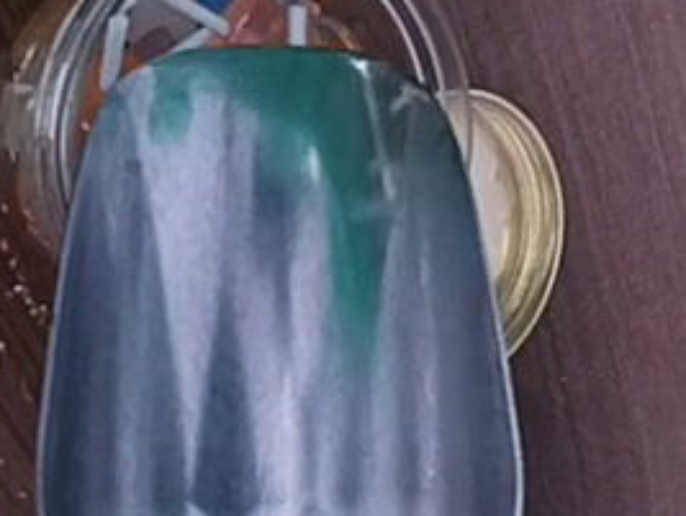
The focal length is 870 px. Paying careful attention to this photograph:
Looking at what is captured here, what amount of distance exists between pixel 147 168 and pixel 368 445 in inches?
1.55

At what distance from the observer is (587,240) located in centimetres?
29.2

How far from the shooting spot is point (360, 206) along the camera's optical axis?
0.095 metres

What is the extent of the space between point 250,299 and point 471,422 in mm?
28

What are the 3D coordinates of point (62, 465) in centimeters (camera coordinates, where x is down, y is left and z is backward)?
(2.3, 3.1, -9.1)

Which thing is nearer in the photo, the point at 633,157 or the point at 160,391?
the point at 160,391

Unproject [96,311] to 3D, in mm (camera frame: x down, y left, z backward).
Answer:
(6, 28, -95)

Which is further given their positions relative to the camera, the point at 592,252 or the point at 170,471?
the point at 592,252

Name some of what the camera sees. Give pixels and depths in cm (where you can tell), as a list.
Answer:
- clear jar [55, 91]
- metal scoop [273, 373]: 8.9 cm

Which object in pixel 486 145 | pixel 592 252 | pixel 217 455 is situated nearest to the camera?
pixel 217 455

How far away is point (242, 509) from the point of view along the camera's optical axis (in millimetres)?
85

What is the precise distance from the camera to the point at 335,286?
0.302 feet

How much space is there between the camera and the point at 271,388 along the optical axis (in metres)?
0.088

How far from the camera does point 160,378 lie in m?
0.090

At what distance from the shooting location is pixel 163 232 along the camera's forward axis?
94mm

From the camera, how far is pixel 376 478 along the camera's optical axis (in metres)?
0.089

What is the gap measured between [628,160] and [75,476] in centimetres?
25.3

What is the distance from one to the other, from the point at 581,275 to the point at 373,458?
0.220 metres
